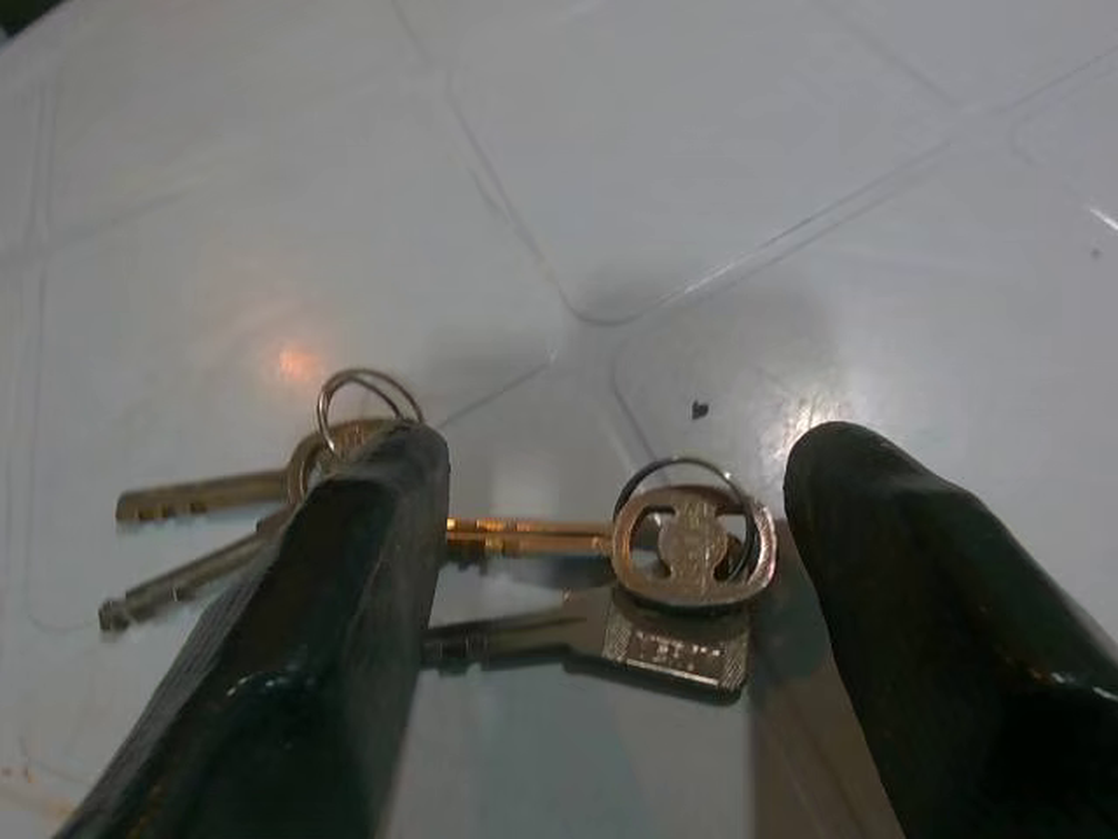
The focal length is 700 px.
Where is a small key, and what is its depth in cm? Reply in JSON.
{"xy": [692, 651], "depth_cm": 9.8}
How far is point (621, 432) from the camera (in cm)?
13.0
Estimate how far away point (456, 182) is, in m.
0.183
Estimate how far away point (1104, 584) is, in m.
0.102
